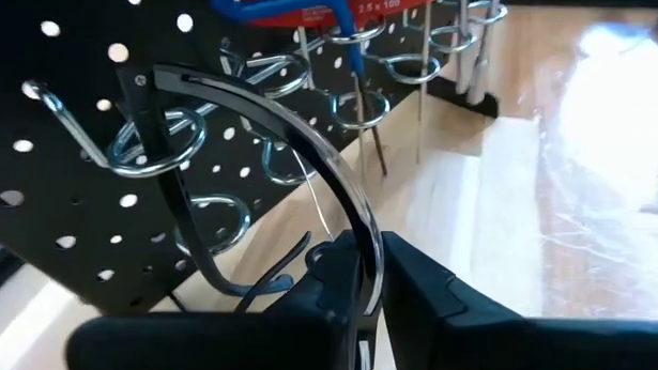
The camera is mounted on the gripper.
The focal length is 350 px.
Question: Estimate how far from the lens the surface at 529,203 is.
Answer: Roughly 22.0 centimetres from the viewpoint.

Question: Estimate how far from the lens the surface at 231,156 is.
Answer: Roughly 17.1 centimetres from the viewpoint.

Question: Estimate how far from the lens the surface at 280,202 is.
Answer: Roughly 24.2 centimetres from the viewpoint.

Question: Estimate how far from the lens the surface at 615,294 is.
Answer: Roughly 17.6 centimetres from the viewpoint.

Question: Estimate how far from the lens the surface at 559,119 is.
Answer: Roughly 27.0 centimetres from the viewpoint.

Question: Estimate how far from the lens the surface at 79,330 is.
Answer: Roughly 3.6 centimetres from the viewpoint.

